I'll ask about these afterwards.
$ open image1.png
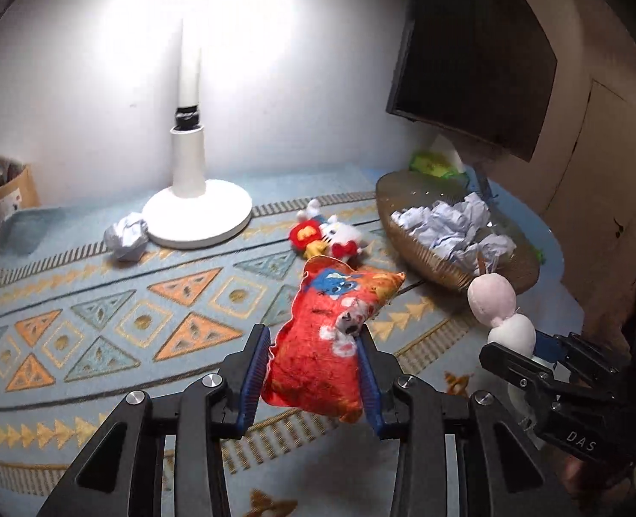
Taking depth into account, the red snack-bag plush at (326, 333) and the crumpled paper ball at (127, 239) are 247mm apart.
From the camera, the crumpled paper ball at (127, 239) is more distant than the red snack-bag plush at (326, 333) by 128mm.
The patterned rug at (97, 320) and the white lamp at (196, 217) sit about 174mm from each other.
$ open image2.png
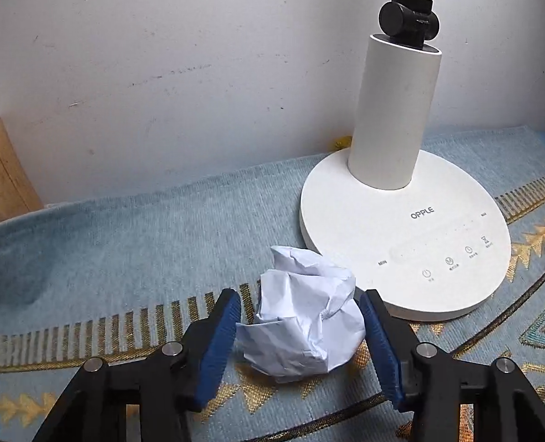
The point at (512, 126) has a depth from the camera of 279mm.
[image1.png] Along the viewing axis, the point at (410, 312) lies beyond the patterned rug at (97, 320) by 87mm.
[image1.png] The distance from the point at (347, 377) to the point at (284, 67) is 433mm.
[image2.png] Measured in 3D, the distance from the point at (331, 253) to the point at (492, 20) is 299mm.
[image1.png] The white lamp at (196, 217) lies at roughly 302mm from the camera.
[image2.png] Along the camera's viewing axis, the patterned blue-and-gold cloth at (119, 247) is 178mm out.
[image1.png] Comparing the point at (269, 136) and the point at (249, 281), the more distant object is the point at (269, 136).
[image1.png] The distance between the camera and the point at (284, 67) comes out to 338mm.
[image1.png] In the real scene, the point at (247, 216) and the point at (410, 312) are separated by 228mm, point to point.
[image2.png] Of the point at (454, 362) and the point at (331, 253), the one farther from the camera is the point at (331, 253).
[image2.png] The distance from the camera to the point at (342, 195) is 178mm.
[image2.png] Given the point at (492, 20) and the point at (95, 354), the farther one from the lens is the point at (492, 20).
